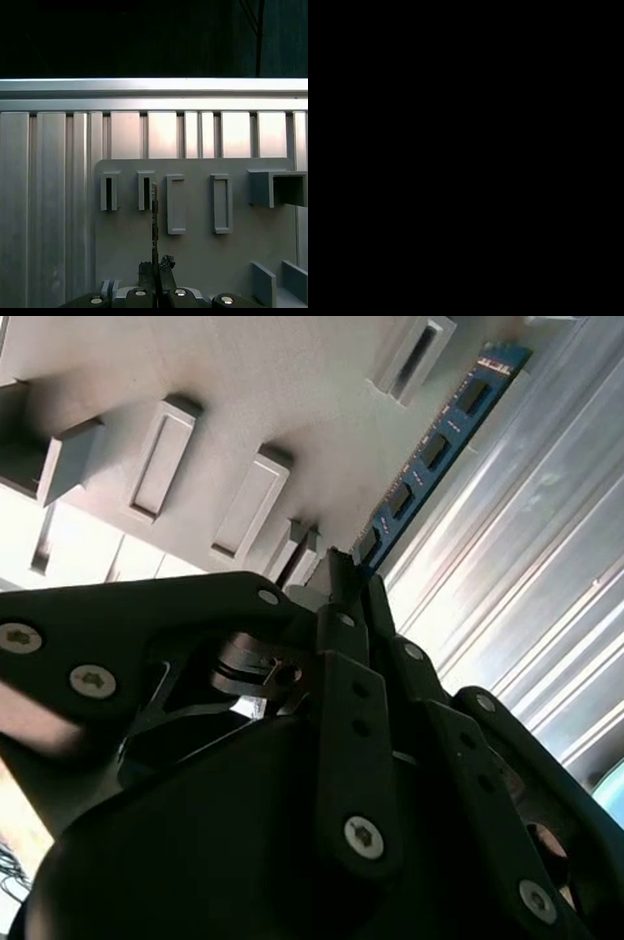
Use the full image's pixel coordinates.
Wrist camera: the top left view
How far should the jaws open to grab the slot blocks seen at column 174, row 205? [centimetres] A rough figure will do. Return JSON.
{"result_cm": 2}
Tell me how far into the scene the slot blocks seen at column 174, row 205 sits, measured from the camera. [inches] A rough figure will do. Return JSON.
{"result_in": 10}
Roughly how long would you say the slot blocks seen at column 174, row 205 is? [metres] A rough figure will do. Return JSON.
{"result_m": 0.06}
